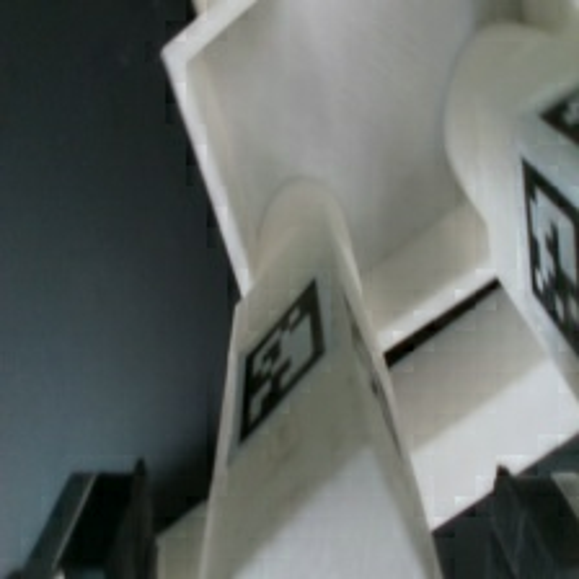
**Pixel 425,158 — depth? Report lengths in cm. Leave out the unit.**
14.1

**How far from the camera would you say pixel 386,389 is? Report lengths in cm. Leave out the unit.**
9.7

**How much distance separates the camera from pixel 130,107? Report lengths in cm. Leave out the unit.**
13.5

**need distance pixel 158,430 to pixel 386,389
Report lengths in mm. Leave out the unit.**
104

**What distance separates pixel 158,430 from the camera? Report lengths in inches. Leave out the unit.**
6.5

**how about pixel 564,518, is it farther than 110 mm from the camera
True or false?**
False.

